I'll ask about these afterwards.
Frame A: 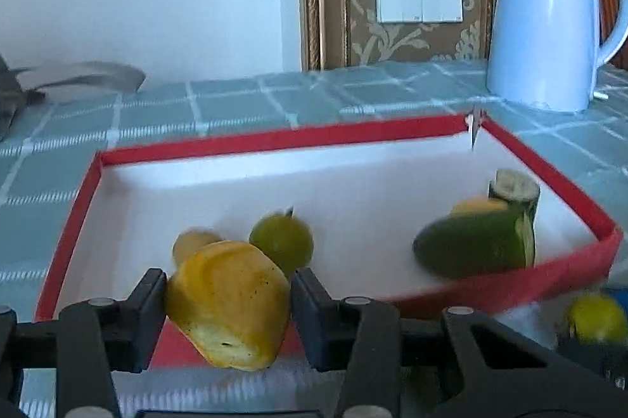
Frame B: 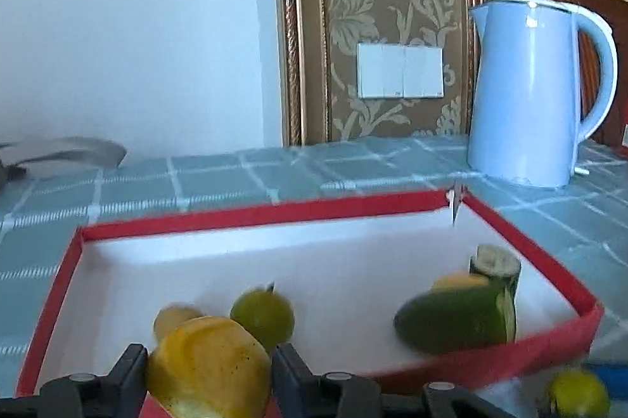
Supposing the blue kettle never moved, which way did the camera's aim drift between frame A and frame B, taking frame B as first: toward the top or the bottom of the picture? the bottom
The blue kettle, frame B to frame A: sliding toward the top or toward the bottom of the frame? toward the top
